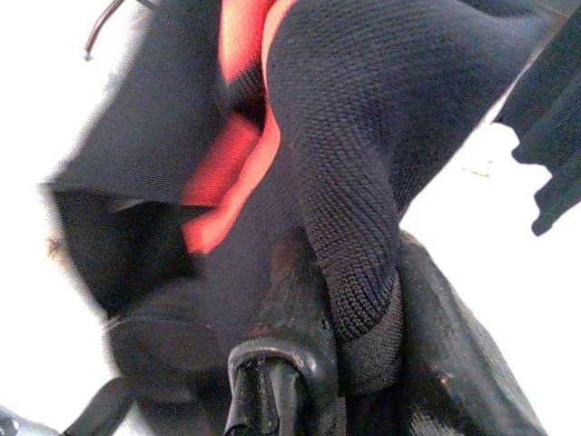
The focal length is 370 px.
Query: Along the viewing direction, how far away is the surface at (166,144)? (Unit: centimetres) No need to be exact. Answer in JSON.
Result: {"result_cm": 12}
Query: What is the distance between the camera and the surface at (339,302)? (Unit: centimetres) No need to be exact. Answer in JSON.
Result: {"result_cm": 6}
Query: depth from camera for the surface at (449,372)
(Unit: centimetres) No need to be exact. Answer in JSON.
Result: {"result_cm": 5}
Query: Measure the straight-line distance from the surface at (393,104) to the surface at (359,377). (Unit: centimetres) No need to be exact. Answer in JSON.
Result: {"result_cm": 5}
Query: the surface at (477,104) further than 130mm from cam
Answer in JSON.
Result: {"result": false}
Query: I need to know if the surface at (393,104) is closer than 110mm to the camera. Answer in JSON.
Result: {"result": true}
